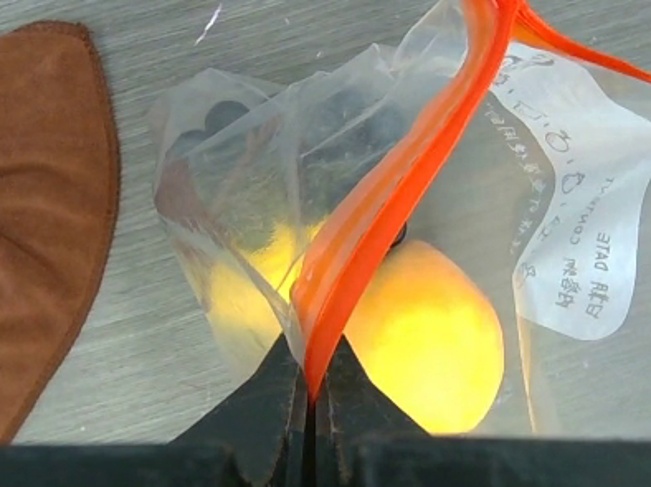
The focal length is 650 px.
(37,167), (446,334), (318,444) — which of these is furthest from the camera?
(37,167)

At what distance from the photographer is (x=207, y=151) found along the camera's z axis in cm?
35.1

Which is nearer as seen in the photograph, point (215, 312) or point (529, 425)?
point (215, 312)

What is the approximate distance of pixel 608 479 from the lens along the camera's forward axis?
1.31 inches

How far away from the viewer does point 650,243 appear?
386 millimetres

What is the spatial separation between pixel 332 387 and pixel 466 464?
0.071m

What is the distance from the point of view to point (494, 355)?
0.291m

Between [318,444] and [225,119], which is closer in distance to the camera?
[318,444]

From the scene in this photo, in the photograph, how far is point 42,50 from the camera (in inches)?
13.28

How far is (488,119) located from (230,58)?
0.147 m

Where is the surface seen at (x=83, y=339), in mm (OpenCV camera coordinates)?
(-135, 54, 357)

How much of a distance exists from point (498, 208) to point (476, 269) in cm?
3.7

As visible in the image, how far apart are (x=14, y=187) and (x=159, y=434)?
0.158 metres

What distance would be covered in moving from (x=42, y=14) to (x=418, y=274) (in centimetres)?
24.0

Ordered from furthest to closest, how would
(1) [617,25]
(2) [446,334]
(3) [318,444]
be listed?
(1) [617,25] > (2) [446,334] > (3) [318,444]

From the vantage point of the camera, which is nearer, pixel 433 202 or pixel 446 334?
pixel 446 334

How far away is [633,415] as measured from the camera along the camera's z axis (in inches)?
15.56

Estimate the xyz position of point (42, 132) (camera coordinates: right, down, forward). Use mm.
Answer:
(-150, -58, 342)

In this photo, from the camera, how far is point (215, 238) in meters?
0.343

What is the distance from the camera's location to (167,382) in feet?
1.195

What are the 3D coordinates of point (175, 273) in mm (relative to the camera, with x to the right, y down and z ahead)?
(-83, 17, 360)

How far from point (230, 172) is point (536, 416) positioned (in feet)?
0.761

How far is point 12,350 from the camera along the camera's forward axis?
0.351 m
